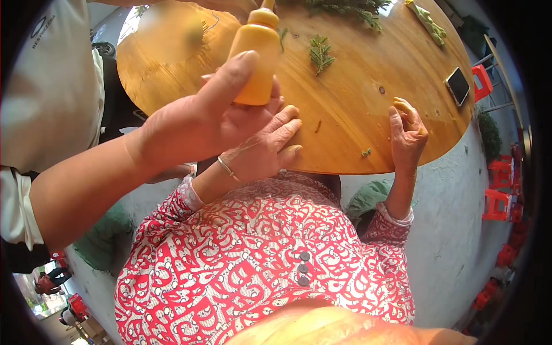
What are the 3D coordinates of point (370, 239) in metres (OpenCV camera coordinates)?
(0.229, 0.146, 0.311)

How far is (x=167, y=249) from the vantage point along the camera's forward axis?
16.3 centimetres

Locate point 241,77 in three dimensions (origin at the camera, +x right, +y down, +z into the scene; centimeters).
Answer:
(-1.9, -7.7, 13.1)

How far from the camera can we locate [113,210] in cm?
100.9

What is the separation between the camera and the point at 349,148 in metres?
0.27

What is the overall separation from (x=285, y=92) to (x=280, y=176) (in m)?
0.27

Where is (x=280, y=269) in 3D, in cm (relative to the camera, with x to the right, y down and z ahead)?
(1.8, 10.9, 17.4)

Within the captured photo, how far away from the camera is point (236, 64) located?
12.6 cm

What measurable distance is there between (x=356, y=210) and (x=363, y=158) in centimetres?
47.1

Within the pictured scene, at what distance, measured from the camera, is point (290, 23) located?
26.8cm

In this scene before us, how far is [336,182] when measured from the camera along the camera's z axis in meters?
0.50

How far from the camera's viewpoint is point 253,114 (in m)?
0.19

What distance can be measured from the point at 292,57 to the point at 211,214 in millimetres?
301

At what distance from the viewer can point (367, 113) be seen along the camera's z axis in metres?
0.26

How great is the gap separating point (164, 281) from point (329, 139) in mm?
298

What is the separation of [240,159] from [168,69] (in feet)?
0.92

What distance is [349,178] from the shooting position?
3.330ft
